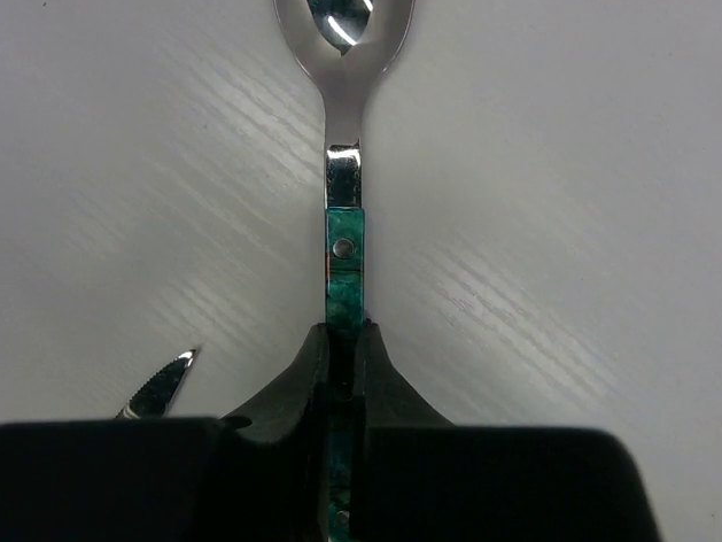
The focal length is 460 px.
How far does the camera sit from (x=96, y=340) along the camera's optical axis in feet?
0.491

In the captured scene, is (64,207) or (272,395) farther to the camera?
(64,207)

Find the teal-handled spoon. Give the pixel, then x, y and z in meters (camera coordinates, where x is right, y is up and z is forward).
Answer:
[343,250], at (-0.005, 0.006, 0.138)

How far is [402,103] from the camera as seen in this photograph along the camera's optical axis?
139mm

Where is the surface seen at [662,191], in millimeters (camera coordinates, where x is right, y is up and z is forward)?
(97, 26, 143)

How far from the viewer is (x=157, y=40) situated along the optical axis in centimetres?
13.7

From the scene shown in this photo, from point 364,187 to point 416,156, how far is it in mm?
19

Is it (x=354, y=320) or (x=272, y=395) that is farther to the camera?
(x=354, y=320)

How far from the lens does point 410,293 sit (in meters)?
0.148

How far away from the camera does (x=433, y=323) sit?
14.9 cm

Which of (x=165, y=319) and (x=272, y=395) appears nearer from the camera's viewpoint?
(x=272, y=395)

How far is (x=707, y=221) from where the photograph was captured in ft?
0.475

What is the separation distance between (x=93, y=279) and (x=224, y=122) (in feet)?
0.218

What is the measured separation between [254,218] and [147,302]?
0.147 feet

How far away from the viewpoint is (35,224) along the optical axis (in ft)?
0.473

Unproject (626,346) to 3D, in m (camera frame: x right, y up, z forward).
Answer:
(0.089, -0.025, 0.151)

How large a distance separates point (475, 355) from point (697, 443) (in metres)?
0.086

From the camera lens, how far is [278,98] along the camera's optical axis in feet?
0.457
